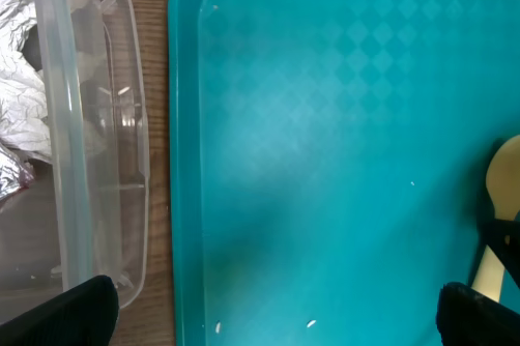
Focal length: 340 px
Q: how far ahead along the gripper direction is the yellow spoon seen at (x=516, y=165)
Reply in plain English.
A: Around 5.8 inches forward.
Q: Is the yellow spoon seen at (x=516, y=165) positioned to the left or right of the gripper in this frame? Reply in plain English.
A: Going by the photo, right.
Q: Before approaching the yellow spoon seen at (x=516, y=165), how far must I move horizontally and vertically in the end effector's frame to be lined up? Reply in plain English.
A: The gripper should go 6.7 inches right and 1.0 inches down.
